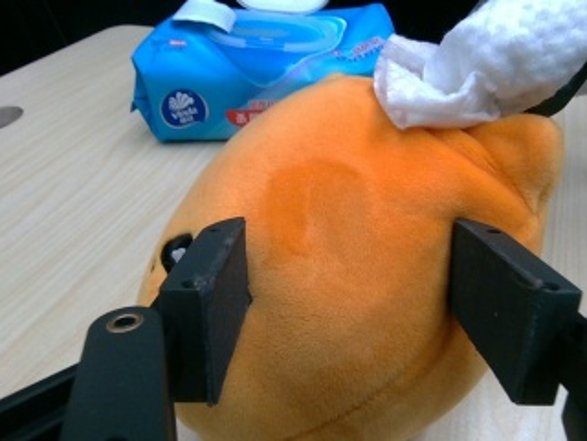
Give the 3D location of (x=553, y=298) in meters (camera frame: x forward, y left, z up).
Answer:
(0.065, -0.044, -0.013)

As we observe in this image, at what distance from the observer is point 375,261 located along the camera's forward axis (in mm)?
90

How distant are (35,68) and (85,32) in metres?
1.03

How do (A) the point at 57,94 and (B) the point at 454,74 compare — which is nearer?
(B) the point at 454,74

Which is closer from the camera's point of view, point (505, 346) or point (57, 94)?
point (505, 346)

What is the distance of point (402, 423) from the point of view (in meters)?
0.09

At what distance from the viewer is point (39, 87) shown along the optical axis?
42.5cm

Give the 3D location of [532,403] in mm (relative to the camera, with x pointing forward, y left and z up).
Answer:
(71, -45, -34)

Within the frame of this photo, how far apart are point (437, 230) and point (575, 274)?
0.16 m

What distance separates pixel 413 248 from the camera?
0.09 m

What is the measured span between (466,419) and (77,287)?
0.664 feet

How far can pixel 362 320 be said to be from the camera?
3.47 inches

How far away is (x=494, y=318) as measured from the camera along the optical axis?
7.7 centimetres

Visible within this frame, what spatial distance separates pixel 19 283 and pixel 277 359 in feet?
0.67

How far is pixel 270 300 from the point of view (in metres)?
0.09

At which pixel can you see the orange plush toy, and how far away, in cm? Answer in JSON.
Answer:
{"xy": [356, 276], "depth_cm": 9.0}

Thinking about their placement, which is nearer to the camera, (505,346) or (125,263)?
(505,346)

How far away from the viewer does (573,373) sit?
0.07 metres
